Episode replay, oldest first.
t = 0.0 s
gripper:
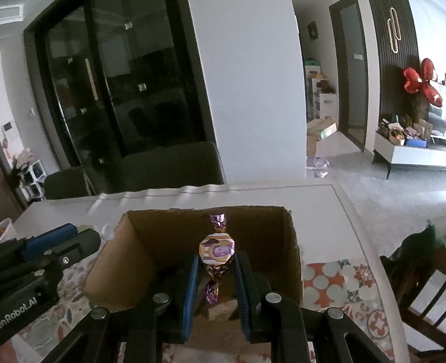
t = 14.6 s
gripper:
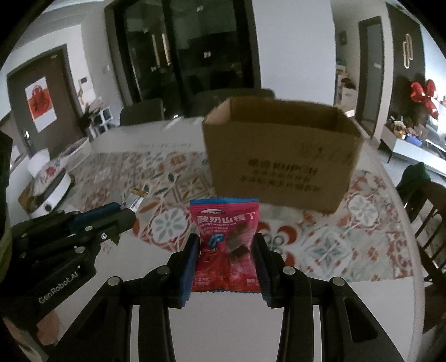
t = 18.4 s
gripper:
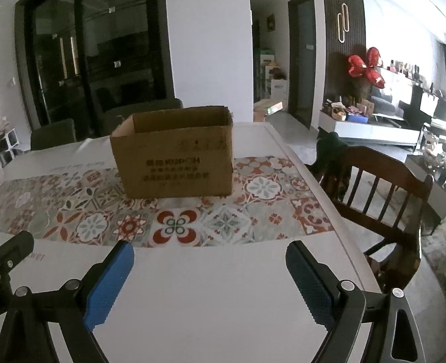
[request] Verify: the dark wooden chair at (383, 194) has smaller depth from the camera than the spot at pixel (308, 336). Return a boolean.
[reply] false
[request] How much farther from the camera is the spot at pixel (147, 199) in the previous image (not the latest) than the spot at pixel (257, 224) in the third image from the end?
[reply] 3.5 in
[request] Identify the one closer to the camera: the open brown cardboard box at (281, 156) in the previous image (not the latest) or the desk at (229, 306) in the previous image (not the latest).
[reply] the desk
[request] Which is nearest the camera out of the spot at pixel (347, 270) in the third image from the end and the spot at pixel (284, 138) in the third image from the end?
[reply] the spot at pixel (347, 270) in the third image from the end
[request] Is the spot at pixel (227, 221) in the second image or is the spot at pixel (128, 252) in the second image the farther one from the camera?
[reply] the spot at pixel (128, 252) in the second image
